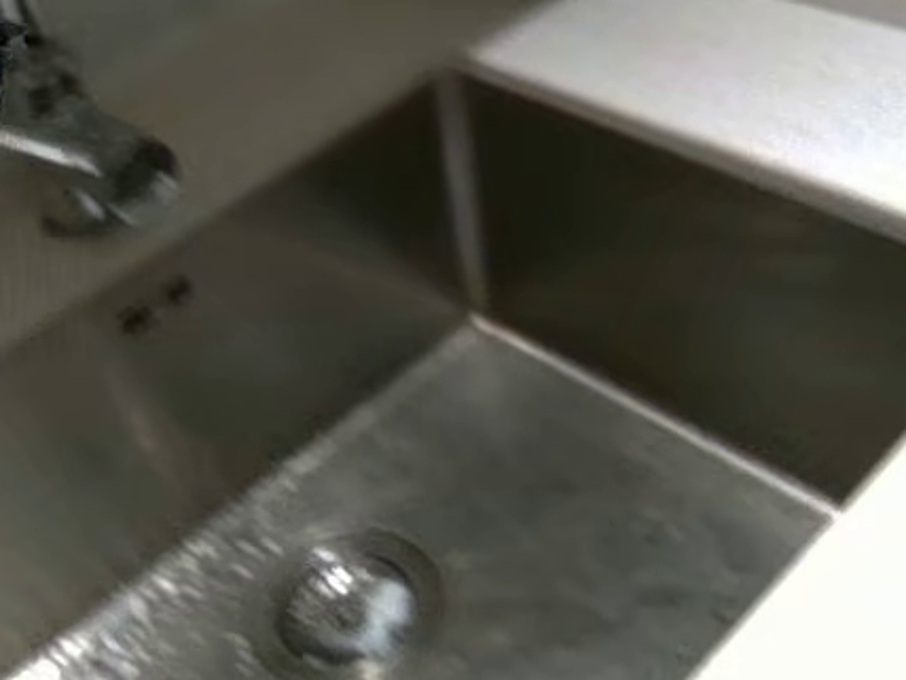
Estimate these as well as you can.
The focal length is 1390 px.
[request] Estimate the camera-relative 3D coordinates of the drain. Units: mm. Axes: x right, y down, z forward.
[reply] (-6, 237, 816)
